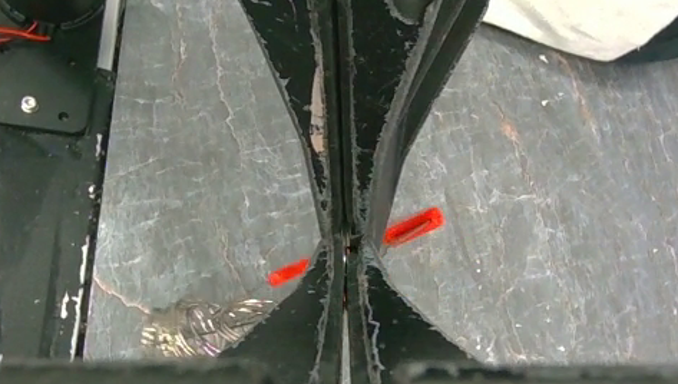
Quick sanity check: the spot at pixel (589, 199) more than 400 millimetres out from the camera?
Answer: yep
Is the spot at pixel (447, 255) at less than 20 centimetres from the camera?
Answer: nope
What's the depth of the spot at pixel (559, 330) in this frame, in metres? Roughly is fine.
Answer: 0.52 metres
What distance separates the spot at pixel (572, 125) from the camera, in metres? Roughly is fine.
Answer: 0.58 metres
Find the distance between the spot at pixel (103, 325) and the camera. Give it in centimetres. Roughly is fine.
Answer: 39 centimetres
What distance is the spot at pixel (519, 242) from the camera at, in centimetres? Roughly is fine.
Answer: 53 centimetres
